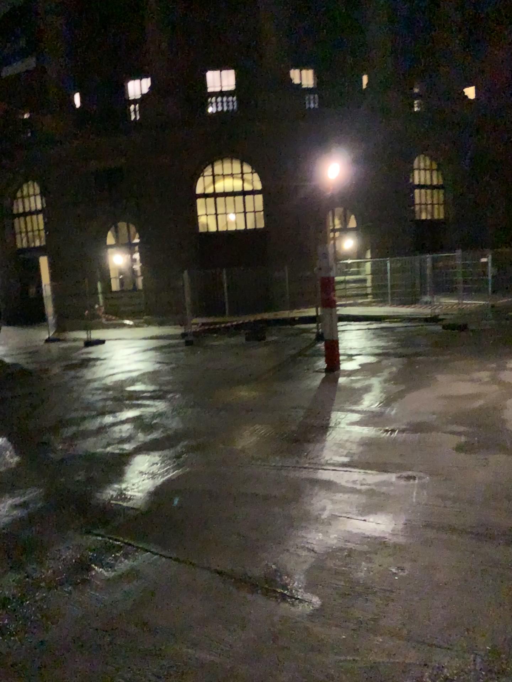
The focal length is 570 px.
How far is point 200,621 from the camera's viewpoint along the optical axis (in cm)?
242

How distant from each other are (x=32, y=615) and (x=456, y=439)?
3484 mm

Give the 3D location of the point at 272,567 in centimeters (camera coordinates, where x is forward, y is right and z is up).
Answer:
(283, 9, -117)

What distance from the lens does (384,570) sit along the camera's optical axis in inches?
108

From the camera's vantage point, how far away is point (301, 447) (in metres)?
4.87

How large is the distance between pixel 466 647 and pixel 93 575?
1753 mm

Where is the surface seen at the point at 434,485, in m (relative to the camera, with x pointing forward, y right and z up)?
(3.82, 1.21, -1.02)

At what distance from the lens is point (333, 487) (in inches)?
153

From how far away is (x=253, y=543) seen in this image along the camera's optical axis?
310 cm

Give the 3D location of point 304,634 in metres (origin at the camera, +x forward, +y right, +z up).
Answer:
(2.29, 0.20, -1.21)

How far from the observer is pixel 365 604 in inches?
96.9

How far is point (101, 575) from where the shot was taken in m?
2.84

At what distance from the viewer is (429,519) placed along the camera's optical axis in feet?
10.8

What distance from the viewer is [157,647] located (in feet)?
7.40
